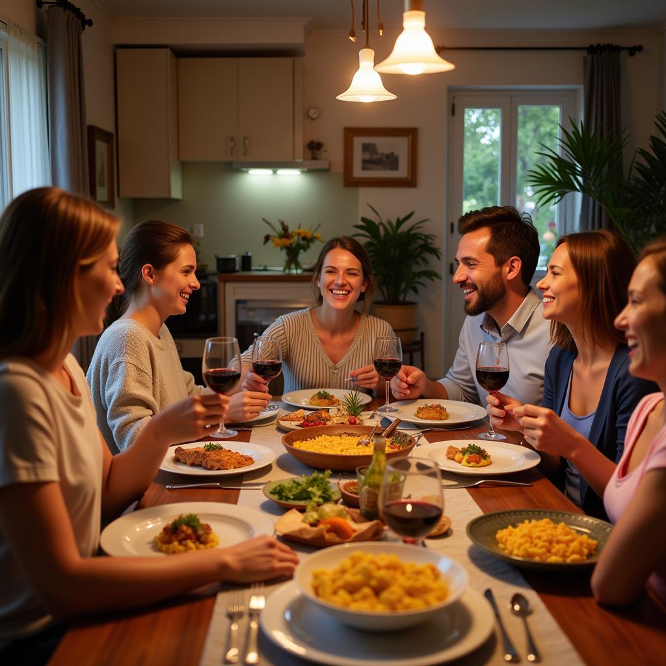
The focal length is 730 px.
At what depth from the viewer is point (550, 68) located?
6.04 m

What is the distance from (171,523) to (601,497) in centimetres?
95

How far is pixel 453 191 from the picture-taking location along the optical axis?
6312 mm

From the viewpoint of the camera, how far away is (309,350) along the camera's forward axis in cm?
305

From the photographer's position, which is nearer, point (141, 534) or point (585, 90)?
point (141, 534)

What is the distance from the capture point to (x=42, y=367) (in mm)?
1191

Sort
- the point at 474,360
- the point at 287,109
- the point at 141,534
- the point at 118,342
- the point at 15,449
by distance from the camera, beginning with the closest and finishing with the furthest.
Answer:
the point at 15,449
the point at 141,534
the point at 118,342
the point at 474,360
the point at 287,109

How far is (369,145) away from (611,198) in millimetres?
2135

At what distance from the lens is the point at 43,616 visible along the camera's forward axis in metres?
1.20

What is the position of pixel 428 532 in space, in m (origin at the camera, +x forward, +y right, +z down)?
(1.16, 0.15, 0.32)

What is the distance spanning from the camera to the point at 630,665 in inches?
36.9

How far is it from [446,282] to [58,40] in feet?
11.6

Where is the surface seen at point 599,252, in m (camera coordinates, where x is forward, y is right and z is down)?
(1.97, 0.72, -0.22)

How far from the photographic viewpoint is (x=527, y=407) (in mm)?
1624

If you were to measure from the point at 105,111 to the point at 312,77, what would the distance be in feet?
5.51

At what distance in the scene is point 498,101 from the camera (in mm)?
6234

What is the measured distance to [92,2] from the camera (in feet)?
16.7

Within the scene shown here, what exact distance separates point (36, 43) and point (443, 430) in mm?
3510

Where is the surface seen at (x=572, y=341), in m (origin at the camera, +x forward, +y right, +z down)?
(2.11, 0.69, 0.02)

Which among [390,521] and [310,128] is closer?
[390,521]

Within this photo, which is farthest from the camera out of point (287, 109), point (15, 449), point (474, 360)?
point (287, 109)

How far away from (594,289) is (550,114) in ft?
15.8

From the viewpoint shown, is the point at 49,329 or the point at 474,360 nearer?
the point at 49,329
